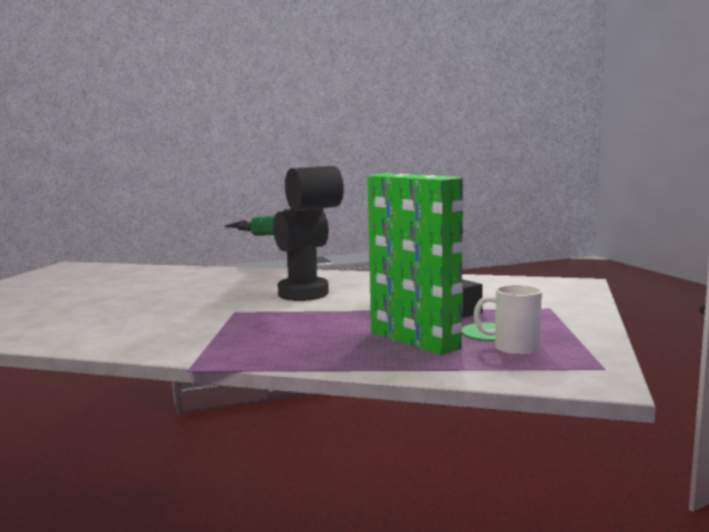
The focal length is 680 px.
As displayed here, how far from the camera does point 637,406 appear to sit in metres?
0.952

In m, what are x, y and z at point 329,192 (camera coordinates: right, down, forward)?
(-0.054, -0.159, 1.453)

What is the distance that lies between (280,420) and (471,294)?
1500mm

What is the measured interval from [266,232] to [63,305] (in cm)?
59.6

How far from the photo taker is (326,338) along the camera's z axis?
4.157 ft

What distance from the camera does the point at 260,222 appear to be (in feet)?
6.368

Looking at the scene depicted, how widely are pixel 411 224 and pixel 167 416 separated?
1913 mm

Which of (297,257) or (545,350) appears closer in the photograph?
(545,350)

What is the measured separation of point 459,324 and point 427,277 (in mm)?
101

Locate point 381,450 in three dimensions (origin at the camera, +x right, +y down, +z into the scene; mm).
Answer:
(96, 657, 2408)

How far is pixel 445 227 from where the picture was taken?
1120 millimetres

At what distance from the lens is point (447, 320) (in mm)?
1154

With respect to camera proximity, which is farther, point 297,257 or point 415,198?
point 297,257

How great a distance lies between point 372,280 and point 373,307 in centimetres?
5.1

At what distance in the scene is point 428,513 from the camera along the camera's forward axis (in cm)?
201.3

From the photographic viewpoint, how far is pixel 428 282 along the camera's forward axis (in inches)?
45.55

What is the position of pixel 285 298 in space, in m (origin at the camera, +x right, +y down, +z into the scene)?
(-0.160, 0.076, 1.558)

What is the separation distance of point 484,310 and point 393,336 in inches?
10.74

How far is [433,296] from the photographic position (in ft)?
3.780

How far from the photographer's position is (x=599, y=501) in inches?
81.14
